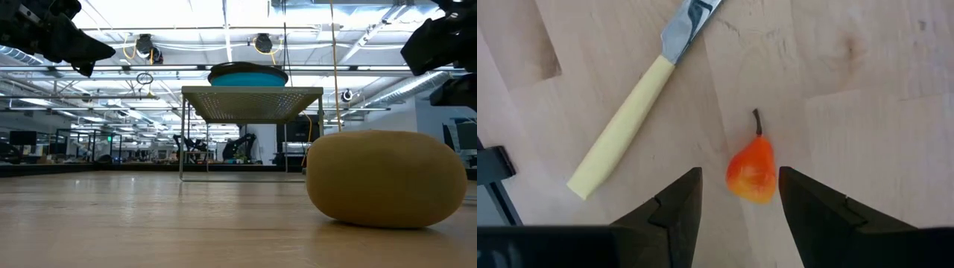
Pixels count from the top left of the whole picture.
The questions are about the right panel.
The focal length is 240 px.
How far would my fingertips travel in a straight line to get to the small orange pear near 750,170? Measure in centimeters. approx 1.8 centimeters
